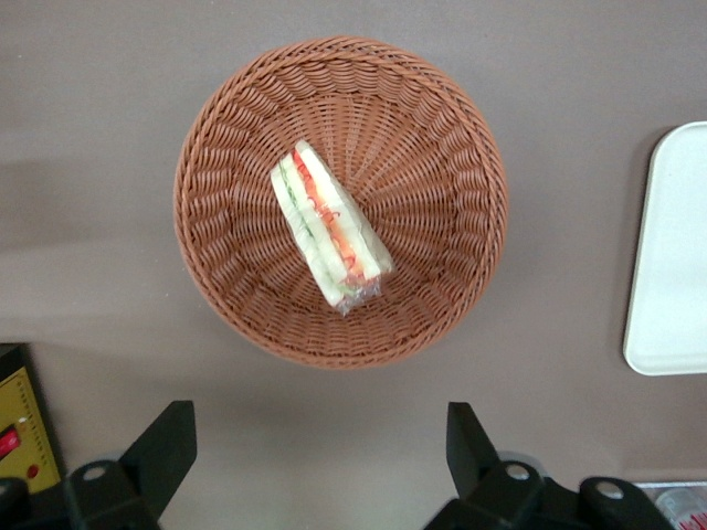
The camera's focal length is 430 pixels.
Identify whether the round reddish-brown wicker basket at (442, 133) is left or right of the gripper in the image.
right
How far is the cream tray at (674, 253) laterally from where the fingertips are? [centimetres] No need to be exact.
right by 34
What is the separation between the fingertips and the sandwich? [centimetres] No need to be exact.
19
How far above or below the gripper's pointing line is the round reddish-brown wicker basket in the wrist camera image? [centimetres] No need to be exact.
up by 14
